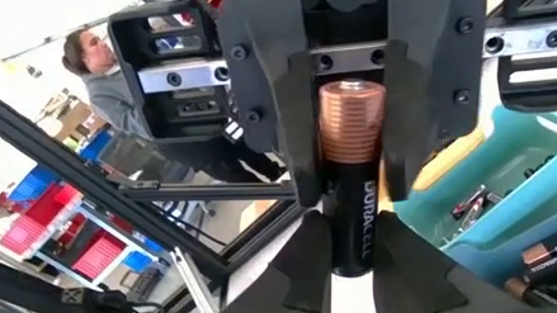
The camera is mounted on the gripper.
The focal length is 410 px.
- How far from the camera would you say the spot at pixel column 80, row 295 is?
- 77.1 cm.
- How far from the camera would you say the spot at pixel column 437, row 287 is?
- 6.4 cm.
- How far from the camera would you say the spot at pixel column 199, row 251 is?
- 69.7 cm.
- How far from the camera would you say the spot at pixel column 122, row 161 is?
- 385.5 cm.
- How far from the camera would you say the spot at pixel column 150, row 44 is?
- 16.7 cm.
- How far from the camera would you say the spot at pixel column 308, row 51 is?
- 13.0 cm.
